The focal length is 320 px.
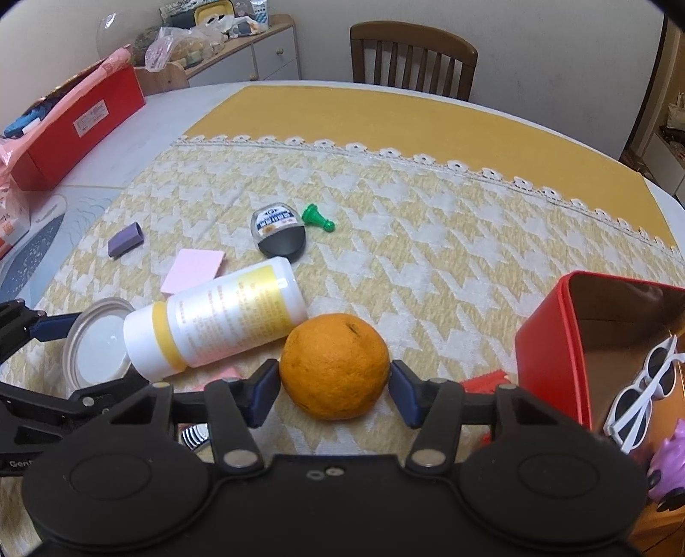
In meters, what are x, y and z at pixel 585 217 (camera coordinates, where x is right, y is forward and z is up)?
(0.253, 0.244, 0.076)

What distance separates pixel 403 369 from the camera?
123 mm

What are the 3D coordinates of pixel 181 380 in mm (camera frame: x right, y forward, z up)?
(-98, 181, -56)

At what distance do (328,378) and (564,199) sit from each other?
1.001 feet

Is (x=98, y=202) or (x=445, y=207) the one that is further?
(x=98, y=202)

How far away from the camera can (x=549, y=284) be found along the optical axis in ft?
0.68

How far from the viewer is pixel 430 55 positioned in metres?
0.75

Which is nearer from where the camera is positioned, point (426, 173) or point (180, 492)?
point (180, 492)

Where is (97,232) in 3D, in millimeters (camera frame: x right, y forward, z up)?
(-258, 270, 65)

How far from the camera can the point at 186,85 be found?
51.7 cm

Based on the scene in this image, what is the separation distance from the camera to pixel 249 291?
16.3cm

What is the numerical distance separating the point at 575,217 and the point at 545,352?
19.5cm

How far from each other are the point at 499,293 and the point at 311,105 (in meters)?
0.34

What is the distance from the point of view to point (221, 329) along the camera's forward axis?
0.16 m

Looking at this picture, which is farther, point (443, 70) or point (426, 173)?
point (443, 70)

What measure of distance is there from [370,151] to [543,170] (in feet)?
0.65

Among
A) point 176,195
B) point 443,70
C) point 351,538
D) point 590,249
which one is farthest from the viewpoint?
point 443,70

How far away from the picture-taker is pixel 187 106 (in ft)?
1.45

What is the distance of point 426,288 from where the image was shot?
0.692 ft

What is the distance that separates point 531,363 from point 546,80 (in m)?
1.09

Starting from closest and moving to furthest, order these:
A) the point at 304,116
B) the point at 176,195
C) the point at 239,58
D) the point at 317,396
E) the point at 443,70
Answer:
the point at 317,396
the point at 176,195
the point at 304,116
the point at 239,58
the point at 443,70

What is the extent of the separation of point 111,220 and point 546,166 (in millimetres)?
494

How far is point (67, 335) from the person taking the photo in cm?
17.3
